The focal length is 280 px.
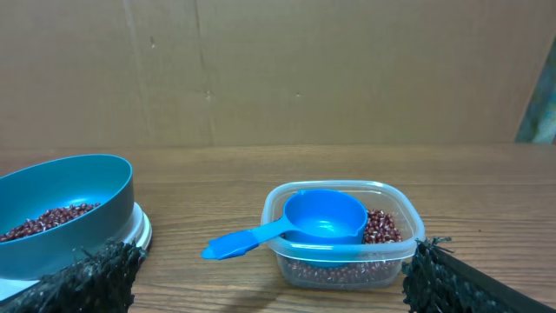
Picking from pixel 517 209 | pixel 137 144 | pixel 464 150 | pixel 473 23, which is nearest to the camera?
pixel 517 209

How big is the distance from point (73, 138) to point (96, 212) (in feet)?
1.68

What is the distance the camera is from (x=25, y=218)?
339 mm

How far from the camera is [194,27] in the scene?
544 mm

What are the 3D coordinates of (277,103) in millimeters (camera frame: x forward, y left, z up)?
(599, -4, 108)

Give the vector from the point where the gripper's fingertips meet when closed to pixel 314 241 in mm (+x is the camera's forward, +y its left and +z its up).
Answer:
(164, -36, -44)

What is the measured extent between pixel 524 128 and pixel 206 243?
0.67 m

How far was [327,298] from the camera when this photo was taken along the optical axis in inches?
11.16

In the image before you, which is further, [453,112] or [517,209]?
[453,112]

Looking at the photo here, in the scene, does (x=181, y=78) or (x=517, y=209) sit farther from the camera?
(x=181, y=78)

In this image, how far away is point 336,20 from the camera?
0.52 meters

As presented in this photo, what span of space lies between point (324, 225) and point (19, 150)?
753mm

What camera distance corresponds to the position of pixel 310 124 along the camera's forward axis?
614 millimetres

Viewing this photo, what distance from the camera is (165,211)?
1.401 feet

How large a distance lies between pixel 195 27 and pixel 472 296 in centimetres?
58.9

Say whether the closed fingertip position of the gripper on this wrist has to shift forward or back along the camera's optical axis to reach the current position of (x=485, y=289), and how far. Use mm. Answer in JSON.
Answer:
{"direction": "back", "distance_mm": 31}

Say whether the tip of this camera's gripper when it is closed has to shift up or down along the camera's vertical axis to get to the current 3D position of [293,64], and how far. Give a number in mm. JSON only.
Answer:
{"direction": "up", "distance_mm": 215}

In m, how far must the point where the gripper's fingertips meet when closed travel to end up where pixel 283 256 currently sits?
0.19

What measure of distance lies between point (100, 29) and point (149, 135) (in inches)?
9.09

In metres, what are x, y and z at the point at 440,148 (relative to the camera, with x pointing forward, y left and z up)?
(0.590, -0.348, 0.014)

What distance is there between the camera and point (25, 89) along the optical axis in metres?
0.62

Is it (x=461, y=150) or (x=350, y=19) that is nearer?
(x=350, y=19)

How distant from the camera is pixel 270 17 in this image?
1.733 ft

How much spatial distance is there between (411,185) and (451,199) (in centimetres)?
6.1

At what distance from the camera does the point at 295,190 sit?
343mm

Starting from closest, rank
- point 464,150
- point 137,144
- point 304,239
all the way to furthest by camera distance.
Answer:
point 304,239, point 464,150, point 137,144

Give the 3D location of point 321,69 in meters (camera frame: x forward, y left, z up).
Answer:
(0.563, -0.091, 0.170)
